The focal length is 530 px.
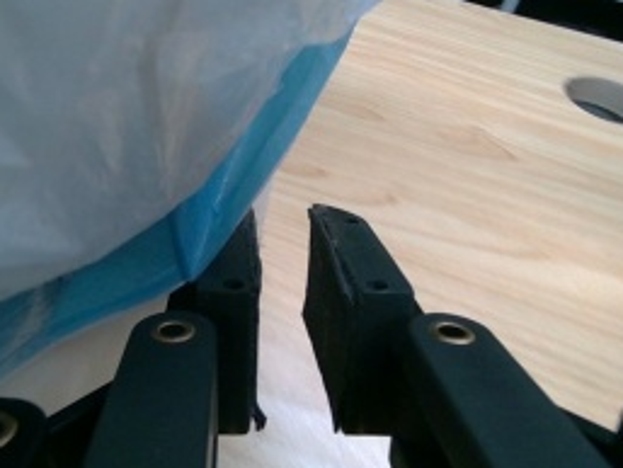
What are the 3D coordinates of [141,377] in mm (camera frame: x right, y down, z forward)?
(-21, 18, 62)

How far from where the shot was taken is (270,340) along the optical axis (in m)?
0.18

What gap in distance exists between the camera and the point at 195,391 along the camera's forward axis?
0.06 m

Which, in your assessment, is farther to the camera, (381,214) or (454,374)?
(381,214)

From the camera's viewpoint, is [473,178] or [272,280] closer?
[272,280]

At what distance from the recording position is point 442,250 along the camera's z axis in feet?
0.73

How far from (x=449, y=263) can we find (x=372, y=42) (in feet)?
0.58

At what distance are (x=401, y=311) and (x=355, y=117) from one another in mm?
211

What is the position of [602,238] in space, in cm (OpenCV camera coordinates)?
(12.3, 0.2, 24.5)

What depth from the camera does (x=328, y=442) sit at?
6.30 inches

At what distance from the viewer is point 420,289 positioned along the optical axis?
8.14 inches

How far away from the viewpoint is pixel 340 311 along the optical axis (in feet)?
0.28

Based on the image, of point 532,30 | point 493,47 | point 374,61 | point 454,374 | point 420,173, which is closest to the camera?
point 454,374

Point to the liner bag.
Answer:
(25,124)

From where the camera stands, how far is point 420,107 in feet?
0.96

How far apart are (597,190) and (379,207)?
4.34 inches

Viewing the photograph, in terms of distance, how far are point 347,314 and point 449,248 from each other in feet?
0.50

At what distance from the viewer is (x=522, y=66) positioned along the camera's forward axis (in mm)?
345
